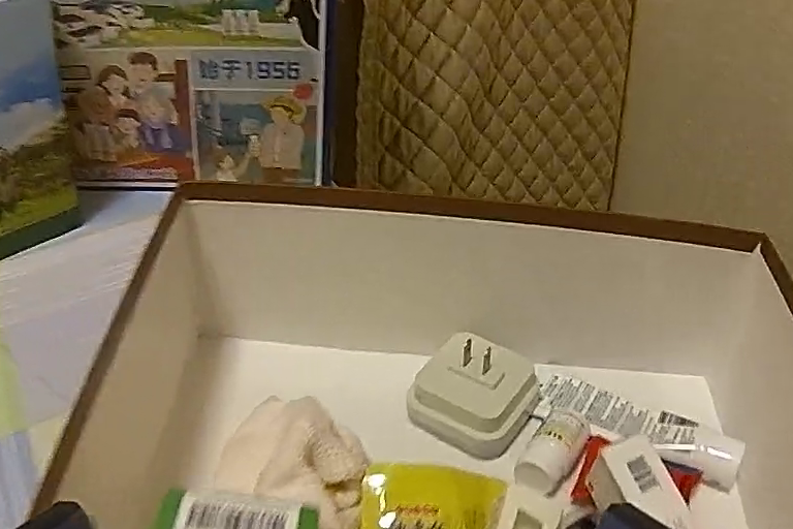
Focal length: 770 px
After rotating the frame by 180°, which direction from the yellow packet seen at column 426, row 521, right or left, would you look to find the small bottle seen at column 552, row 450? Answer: Left
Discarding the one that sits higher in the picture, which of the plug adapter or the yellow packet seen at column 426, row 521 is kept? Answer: The yellow packet
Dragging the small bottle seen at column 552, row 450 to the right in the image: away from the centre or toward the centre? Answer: Away from the centre
